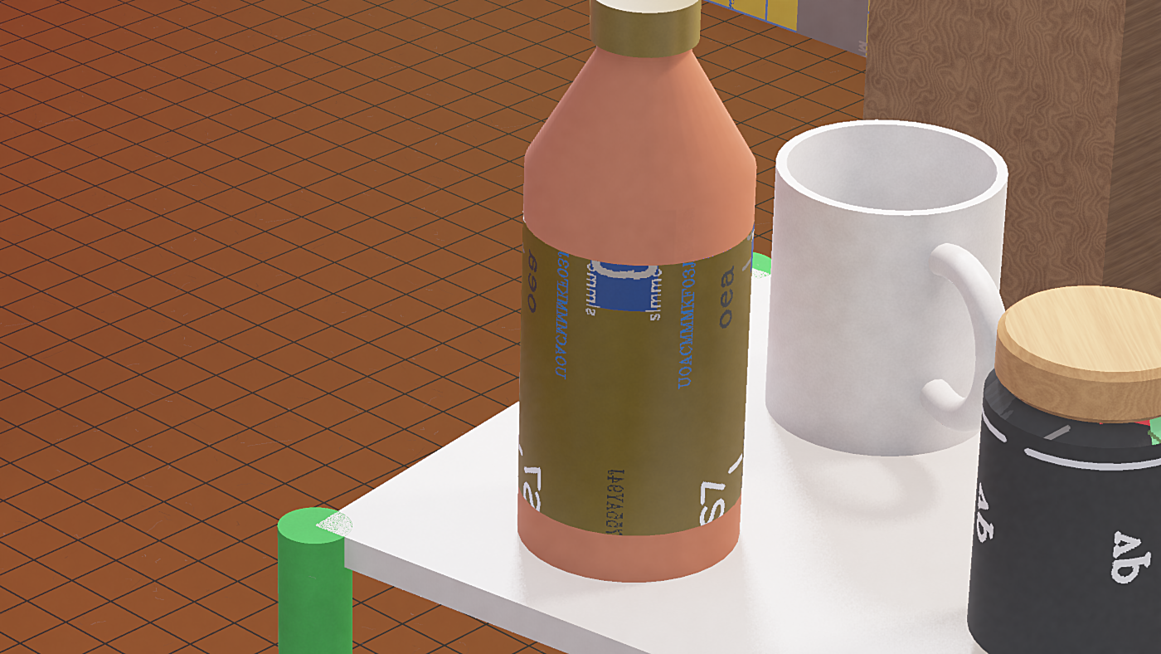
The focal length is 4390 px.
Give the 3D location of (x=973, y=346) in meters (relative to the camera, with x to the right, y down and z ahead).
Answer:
(0.116, 0.006, 1.297)

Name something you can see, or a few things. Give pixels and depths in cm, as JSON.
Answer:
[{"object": "mug", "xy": [884, 286], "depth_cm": 127.6}]

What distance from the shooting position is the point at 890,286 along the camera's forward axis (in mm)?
1276

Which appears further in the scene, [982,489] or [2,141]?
[2,141]

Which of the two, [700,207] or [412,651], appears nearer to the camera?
[700,207]

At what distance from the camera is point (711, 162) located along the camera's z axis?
1.186 metres

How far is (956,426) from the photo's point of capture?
1276 mm

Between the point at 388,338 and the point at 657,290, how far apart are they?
3.169 meters

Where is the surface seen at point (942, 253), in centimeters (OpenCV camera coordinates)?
(10.5, -2.1, 126.8)

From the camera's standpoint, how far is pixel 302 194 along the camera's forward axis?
465.1 centimetres

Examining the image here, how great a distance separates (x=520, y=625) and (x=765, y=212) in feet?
11.256

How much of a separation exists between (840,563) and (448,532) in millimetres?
112

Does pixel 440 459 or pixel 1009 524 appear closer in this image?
pixel 1009 524

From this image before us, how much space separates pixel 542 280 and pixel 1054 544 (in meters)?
0.159

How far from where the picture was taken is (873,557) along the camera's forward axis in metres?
1.246

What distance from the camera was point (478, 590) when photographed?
122.5 centimetres

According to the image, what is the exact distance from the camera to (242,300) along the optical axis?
4420mm

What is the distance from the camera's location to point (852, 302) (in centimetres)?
128.1
